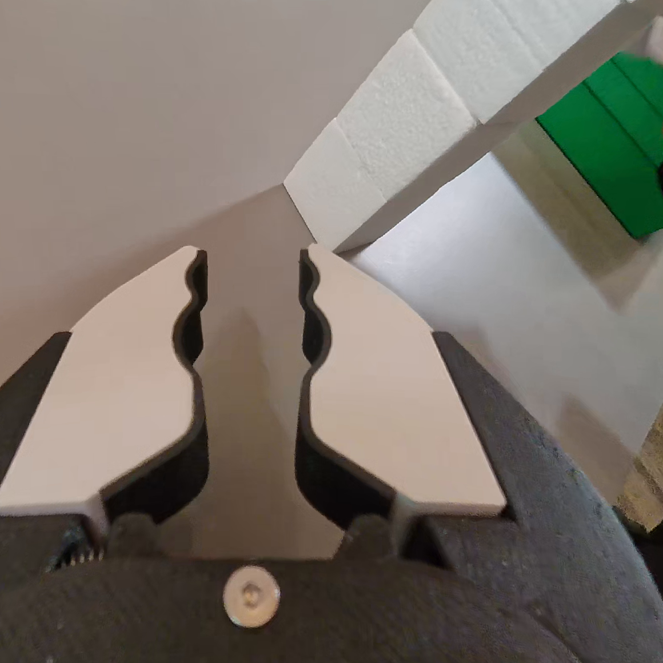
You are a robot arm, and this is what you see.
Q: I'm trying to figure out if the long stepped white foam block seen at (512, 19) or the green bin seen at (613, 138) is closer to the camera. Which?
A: The long stepped white foam block.
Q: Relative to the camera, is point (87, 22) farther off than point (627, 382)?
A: No.
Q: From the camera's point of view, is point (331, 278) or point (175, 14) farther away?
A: Point (175, 14).
